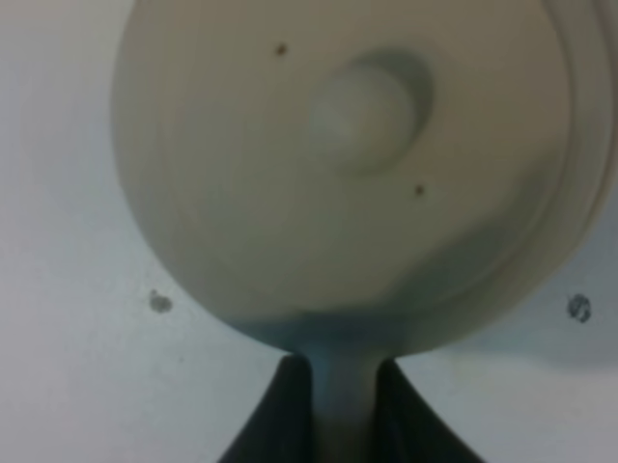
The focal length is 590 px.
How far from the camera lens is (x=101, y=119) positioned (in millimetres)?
159

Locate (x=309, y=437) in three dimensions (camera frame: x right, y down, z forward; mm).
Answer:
(0, 34, 99)

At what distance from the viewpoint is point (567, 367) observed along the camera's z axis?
0.159m

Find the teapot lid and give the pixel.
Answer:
[348, 164]

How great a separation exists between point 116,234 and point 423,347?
9.0cm

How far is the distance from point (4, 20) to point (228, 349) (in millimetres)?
107

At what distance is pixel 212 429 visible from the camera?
0.568 feet

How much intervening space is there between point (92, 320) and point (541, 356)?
12.5cm

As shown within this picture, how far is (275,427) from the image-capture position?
8.8 centimetres

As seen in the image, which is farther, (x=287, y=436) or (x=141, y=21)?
(x=141, y=21)

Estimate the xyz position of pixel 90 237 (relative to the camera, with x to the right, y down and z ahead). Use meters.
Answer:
(-0.062, 0.002, 0.166)

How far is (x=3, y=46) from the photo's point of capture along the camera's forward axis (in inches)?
6.24

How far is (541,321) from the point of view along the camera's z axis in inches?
6.19

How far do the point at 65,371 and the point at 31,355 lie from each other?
0.44 inches

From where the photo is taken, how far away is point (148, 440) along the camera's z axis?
0.176 m

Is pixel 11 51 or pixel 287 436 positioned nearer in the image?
pixel 287 436

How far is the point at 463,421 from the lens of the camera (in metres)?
0.165
